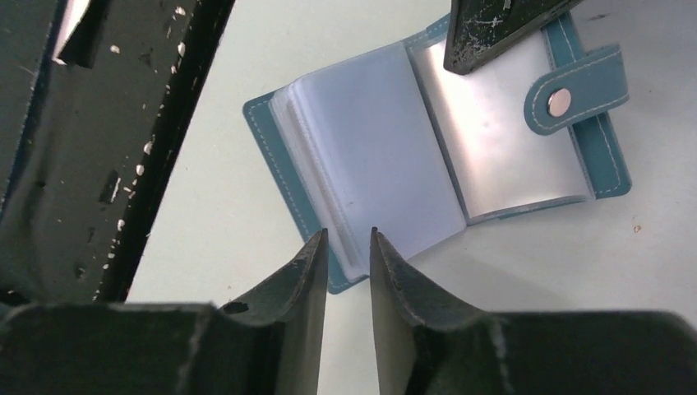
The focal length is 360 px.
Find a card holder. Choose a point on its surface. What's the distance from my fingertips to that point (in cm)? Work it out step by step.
Where the fingertips would meet: at (347, 238), depth ≈ 14.9 cm
Card holder: at (414, 150), depth ≈ 17.3 cm
Forward = object depth - fingertip depth = 17.3 - 14.9 = 2.4 cm
Right of the fingertips ≈ 3.2 cm
Down from the fingertips ≈ -4.0 cm
Total distance = sqrt(forward^2 + right^2 + down^2) = sqrt(2.4^2 + 3.2^2 + (-4.0)^2) = 5.7 cm
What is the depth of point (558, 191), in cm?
15.3
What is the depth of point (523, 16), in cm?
13.2
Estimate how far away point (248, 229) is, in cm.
19.6
